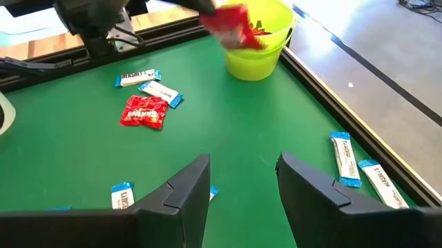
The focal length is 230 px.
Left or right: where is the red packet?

Left.

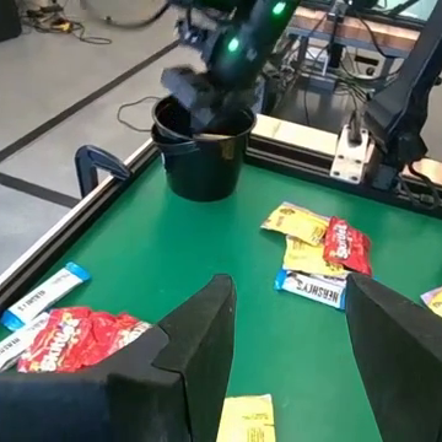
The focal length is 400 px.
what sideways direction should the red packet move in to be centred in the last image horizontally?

Left.

